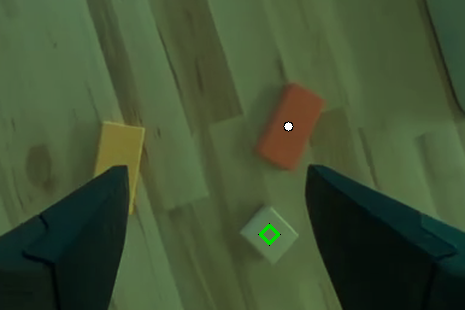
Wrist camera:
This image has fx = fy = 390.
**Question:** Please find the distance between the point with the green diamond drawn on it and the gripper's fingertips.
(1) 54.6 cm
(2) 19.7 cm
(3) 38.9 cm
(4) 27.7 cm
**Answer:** 2

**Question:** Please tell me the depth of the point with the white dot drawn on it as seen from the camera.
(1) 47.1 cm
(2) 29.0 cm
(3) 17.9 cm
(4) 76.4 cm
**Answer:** 2

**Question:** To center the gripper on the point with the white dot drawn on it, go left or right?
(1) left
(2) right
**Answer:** 2

